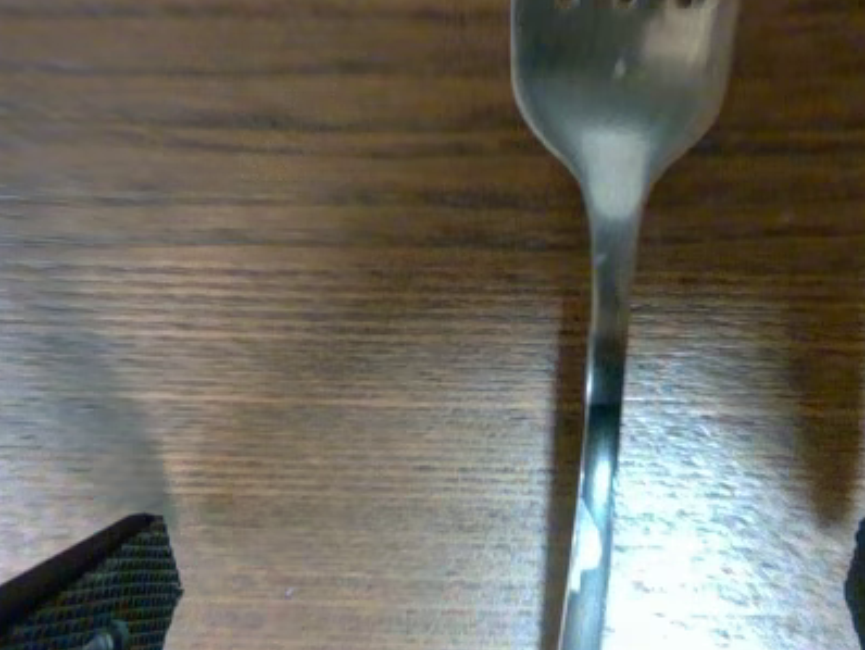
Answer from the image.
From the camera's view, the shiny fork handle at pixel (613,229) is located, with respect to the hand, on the right.
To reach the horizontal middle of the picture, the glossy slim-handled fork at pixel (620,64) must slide left.
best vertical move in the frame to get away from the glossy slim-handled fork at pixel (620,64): down
